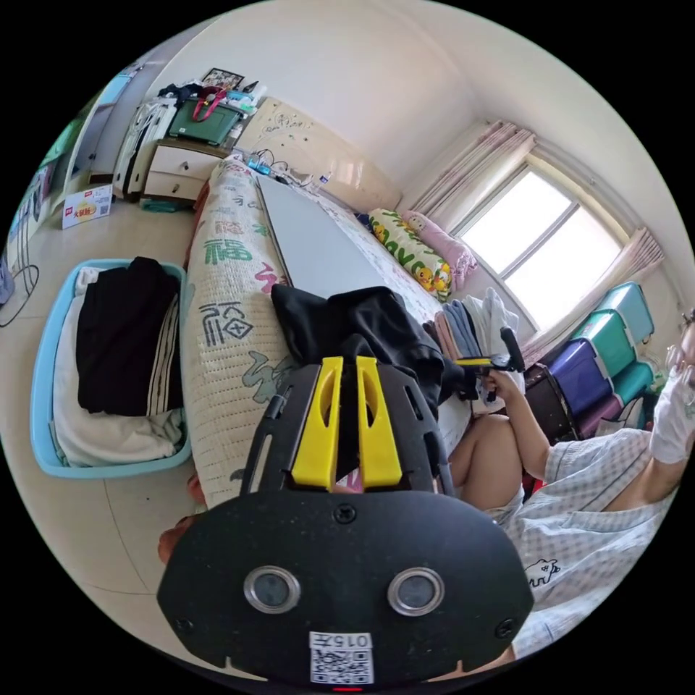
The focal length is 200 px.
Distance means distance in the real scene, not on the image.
1. What's the as-the-crow-flies distance from the spot at (x=371, y=199) to the spot at (x=352, y=269)? Tell me briefly.
I get 211.8 centimeters.
2. Can you measure the spot at (x=198, y=405) to the spot at (x=237, y=398)? Tell me briefly.
Roughly 4.8 centimeters in a straight line.
3. Which one is farther, camera-wise: the spot at (x=491, y=258) or the spot at (x=237, y=398)? Tell me briefly.
Looks like the spot at (x=491, y=258).
4. Please report the distance between the lens and the spot at (x=381, y=531). Tell me briefly.
It's roughly 4.0 centimeters from the lens.
5. From where the camera is, is the spot at (x=198, y=405) the more distant one compared to the spot at (x=352, y=269)?
no
6. Find the distance between the spot at (x=195, y=242) and the camera. Tell me briefly.
Looks like 33.3 centimeters.
7. Depth of the spot at (x=371, y=199) from the viewer? Tell me briefly.
Roughly 199.2 centimeters.
